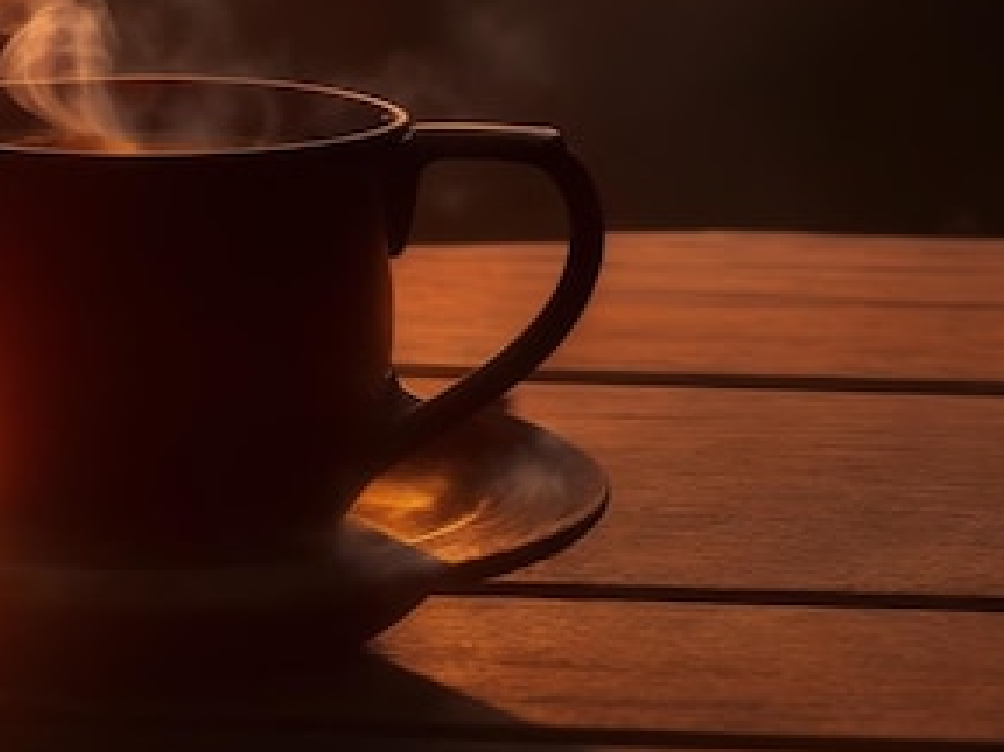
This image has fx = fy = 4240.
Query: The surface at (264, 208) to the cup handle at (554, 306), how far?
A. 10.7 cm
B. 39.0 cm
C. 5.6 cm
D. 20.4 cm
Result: C.
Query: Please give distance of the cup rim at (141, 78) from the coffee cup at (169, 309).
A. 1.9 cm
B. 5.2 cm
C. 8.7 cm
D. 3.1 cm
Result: C.
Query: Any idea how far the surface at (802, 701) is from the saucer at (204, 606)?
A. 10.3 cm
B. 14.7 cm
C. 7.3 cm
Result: A.
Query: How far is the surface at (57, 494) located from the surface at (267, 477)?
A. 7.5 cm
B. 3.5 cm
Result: B.
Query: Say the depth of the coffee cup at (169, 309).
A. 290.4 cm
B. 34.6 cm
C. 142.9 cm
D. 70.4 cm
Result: D.
